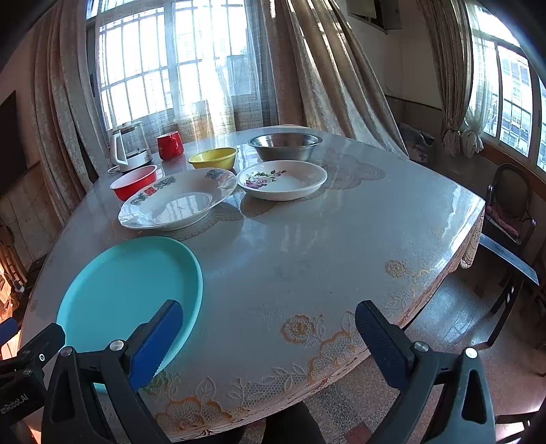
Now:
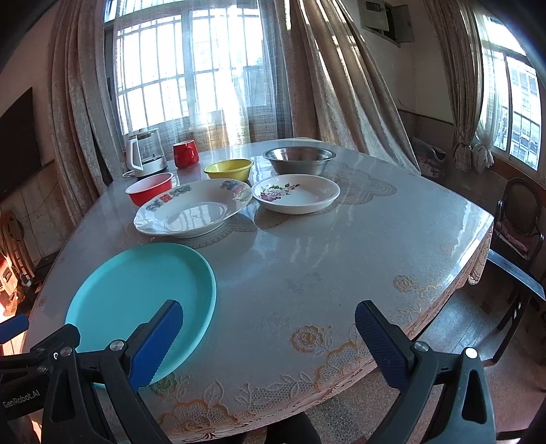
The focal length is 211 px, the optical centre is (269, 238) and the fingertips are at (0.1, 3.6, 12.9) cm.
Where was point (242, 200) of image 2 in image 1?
[227, 188]
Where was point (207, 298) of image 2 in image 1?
[194, 290]
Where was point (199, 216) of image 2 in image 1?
[187, 208]
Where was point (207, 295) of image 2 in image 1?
[194, 288]
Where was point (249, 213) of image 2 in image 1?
[236, 201]
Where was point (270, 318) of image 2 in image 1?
[259, 308]
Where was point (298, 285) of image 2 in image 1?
[287, 273]
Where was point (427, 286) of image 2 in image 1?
[420, 270]
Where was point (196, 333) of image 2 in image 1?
[184, 328]
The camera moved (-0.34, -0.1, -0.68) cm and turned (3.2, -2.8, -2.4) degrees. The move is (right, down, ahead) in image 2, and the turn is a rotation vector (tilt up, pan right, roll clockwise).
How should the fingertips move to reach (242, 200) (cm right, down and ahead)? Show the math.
Same point in image 1: (227, 188)
Lens distortion: small
Without the rotation = (227, 188) rotated by (-3.2, 2.8, 2.4) degrees = (240, 199)
Parallax in x = 240 - 242 = -2 px, too small to triangulate
Estimated depth: about 31.5 cm
Right of the camera: about -4.1 cm
Down from the camera: about -5.9 cm
Offset = (right, down, depth) - fingertips = (-4.1, -5.9, 31.5) - (0.1, 3.6, 12.9) = (-4.2, -9.5, 18.6) cm
Would closing now pinch that exact spot? no
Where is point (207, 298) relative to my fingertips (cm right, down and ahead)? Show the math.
Same point in image 1: (194, 290)
Lens distortion: small
Without the rotation = (194, 290) rotated by (-3.2, 2.8, 2.4) degrees = (202, 299)
Parallax in x = 202 - 207 = -5 px, too small to triangulate
Estimated depth: about 18.8 cm
Right of the camera: about -5.9 cm
Down from the camera: about 5.6 cm
Offset = (right, down, depth) - fingertips = (-5.9, 5.6, 18.8) - (0.1, 3.6, 12.9) = (-6.0, 2.0, 5.9) cm
Would closing now pinch that exact spot? no
